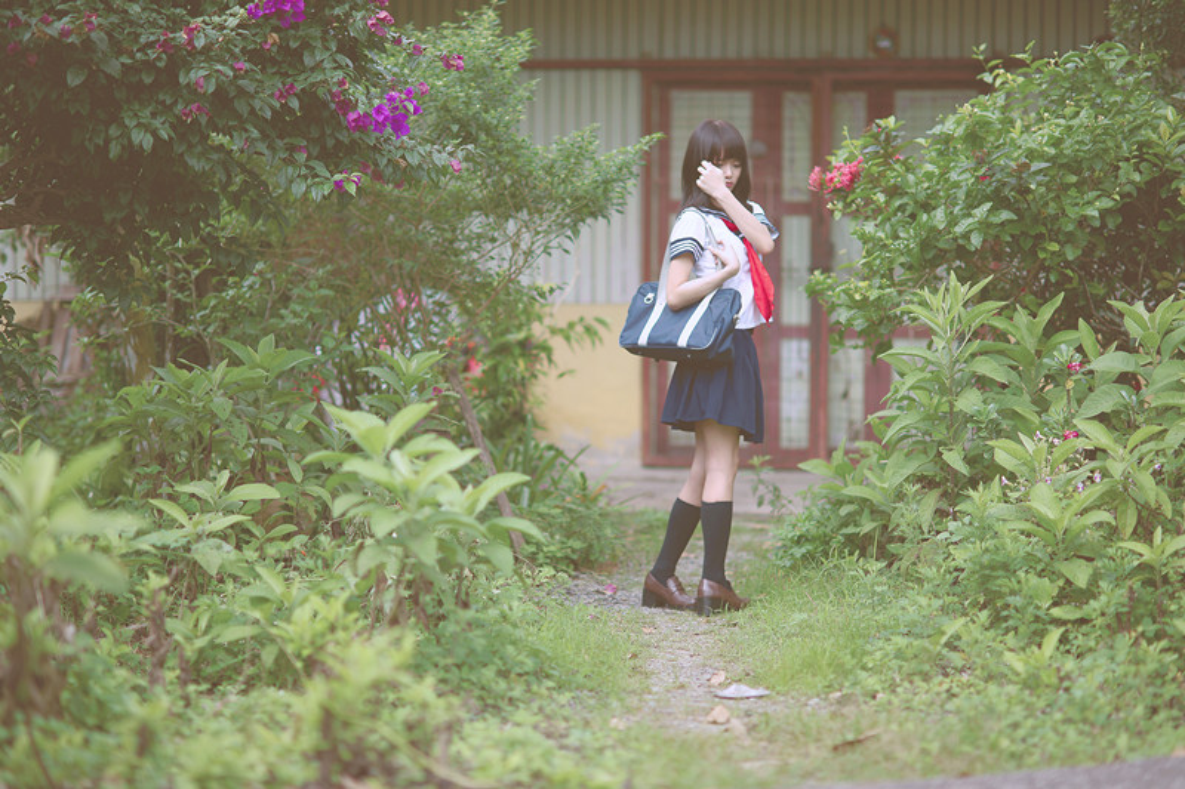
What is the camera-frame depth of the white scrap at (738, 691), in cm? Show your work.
Opposite edges: (714, 692), (770, 692)
Physical size across the line of sight ≈ 14.3 cm
Size in the image = 770 - 714 = 56 px
Focal length ≈ 2790 px
Depth = focal length × physical size / size in the image = 2790 × 14.3 / 56 = 712.4 cm
